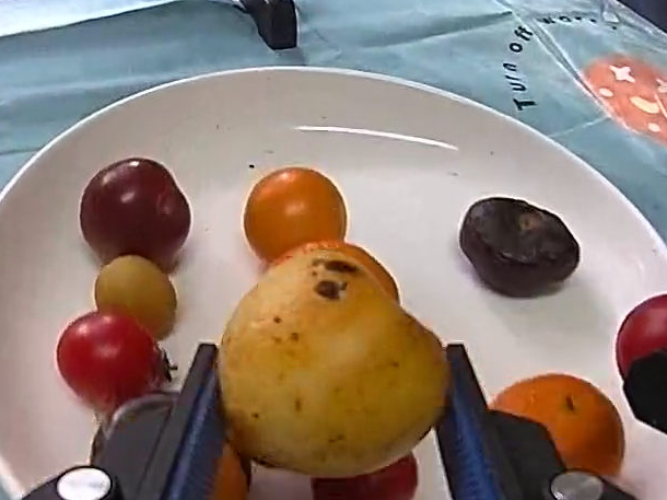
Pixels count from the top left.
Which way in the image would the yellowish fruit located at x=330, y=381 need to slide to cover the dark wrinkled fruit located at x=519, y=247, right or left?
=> right
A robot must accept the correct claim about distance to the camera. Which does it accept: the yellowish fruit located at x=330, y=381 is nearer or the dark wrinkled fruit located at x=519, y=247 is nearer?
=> the yellowish fruit is nearer
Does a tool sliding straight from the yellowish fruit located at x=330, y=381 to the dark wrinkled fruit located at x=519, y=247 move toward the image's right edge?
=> yes
